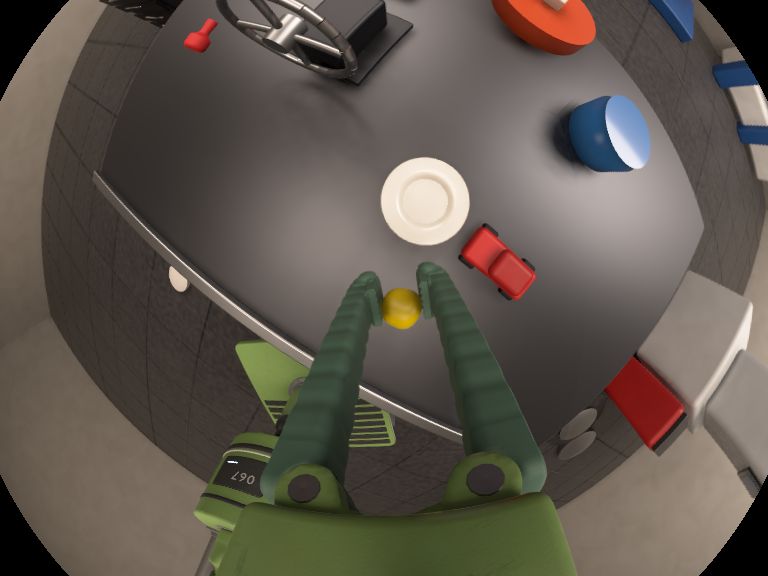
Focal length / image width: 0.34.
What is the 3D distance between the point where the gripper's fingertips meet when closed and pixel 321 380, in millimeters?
143

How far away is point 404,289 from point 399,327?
0.110 ft

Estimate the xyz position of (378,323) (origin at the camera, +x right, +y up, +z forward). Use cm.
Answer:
(-0.4, -2.9, 20.7)

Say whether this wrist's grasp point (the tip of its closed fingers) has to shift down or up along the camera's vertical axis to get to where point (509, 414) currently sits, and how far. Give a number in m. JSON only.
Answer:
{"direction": "down", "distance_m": 0.037}

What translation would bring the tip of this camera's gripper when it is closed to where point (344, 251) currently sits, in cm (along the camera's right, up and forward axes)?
(-7.1, 5.4, 13.2)

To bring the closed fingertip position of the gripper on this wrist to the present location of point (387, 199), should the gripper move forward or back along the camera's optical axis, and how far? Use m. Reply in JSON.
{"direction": "forward", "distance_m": 0.093}

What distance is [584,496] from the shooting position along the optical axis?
220.1 centimetres

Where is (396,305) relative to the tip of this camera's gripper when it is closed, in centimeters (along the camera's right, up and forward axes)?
(-0.4, -1.3, -1.7)

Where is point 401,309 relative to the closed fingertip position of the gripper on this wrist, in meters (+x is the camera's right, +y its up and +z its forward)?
(0.000, -0.016, -0.019)

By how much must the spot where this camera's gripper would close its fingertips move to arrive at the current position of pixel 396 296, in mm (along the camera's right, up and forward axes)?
(-4, -5, -14)

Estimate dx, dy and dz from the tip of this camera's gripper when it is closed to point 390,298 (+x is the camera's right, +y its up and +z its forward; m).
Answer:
(-0.009, -0.007, -0.014)

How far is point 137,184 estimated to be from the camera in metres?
0.332

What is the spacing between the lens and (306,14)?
0.109 m

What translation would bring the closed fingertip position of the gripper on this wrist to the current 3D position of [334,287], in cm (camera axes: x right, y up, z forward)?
(-9.0, 0.3, 15.2)

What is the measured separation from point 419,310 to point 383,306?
0.031 meters

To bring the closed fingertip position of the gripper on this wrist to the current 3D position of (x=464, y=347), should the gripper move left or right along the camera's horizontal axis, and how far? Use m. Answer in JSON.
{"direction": "right", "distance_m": 0.021}

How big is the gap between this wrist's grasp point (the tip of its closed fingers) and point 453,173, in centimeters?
18.7

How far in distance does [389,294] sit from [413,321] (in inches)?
1.23

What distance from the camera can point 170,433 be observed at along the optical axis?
209.3cm

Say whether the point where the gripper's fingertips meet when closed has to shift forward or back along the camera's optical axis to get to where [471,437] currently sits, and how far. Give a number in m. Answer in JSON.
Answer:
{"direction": "back", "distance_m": 0.168}
